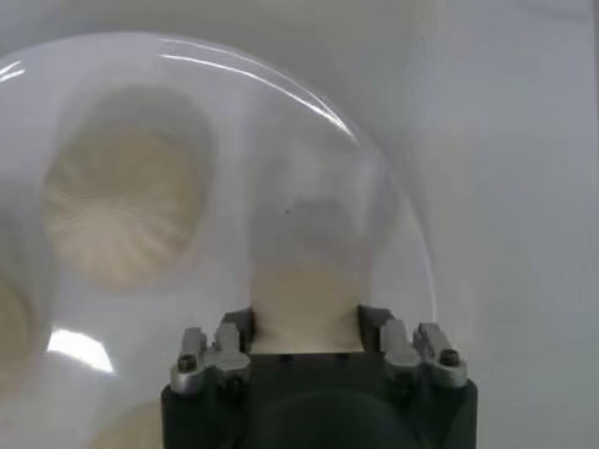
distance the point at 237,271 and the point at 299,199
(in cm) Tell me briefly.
5.7 centimetres

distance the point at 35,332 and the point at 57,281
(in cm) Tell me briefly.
3.0 centimetres

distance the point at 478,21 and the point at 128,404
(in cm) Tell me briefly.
33.9 centimetres

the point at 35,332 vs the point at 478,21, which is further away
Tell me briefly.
That would be the point at 478,21.

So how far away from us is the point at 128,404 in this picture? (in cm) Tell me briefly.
Estimated at 22.3 centimetres.

